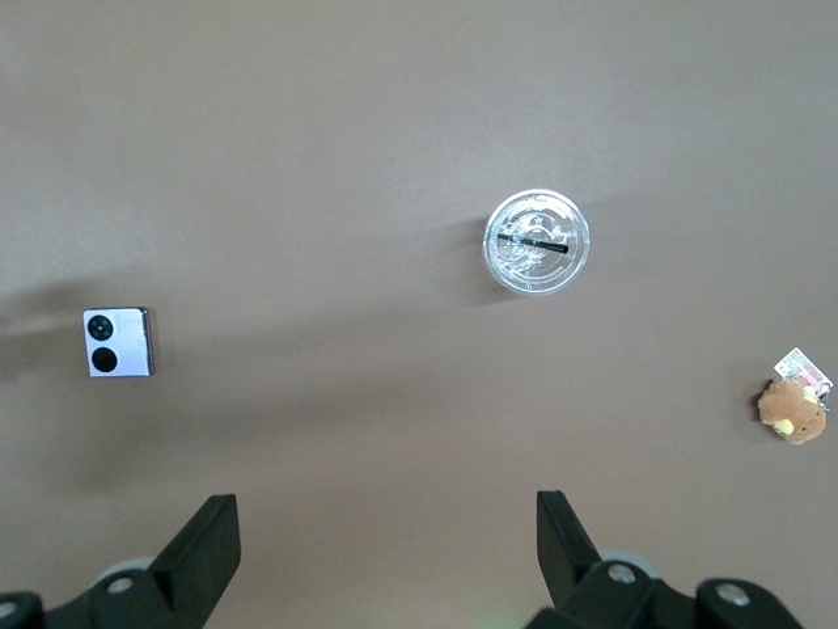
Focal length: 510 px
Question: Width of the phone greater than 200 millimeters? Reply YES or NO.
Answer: NO

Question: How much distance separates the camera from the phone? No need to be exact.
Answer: Approximately 618 millimeters.

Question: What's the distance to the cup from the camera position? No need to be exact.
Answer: It's roughly 466 millimeters from the lens.

